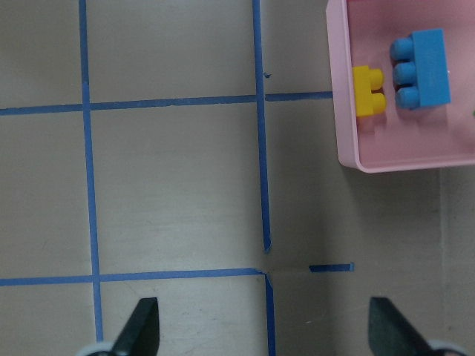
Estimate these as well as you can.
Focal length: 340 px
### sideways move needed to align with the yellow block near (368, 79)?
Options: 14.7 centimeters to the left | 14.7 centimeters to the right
14.7 centimeters to the right

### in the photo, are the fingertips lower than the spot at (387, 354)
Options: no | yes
no

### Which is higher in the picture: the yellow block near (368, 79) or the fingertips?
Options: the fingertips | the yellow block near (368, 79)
the yellow block near (368, 79)

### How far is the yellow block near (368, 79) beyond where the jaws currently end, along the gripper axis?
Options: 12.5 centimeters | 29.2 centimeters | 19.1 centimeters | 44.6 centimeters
29.2 centimeters

